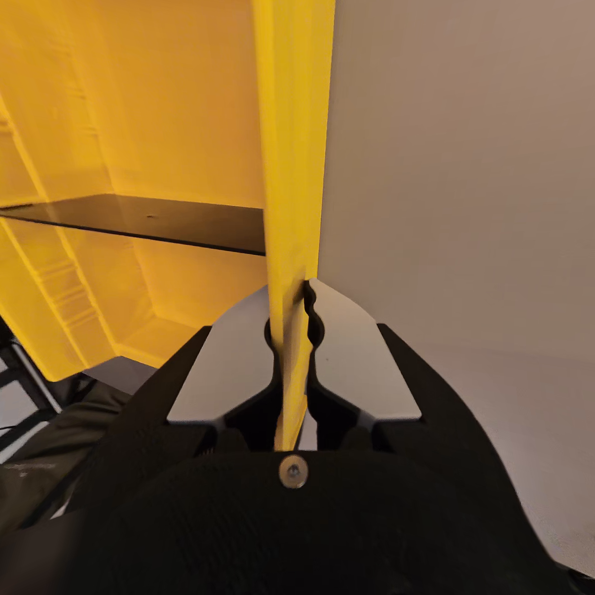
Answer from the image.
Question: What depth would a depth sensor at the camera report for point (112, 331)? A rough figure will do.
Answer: 23cm

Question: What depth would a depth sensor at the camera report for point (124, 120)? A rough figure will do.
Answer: 18cm

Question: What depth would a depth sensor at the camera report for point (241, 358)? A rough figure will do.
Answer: 8cm

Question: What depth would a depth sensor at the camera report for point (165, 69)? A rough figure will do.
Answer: 15cm

